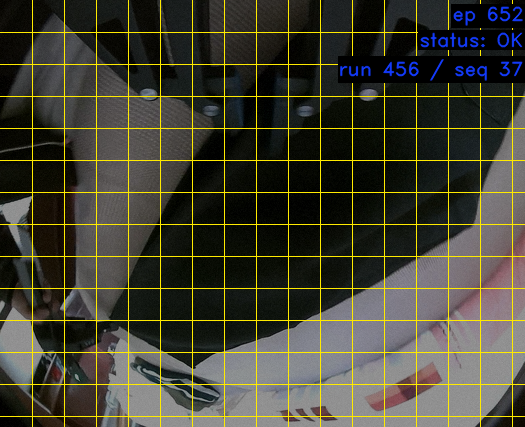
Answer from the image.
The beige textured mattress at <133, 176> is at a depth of 5.6 inches.
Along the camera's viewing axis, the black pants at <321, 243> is 5.3 inches out.
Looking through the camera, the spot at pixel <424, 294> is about 8.6 inches away.
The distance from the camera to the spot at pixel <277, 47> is 3.8 inches.
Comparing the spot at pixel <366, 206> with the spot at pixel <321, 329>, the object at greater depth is the spot at pixel <321, 329>.
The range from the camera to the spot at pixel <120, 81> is 4.1 inches.
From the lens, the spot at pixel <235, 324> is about 7.7 inches away.
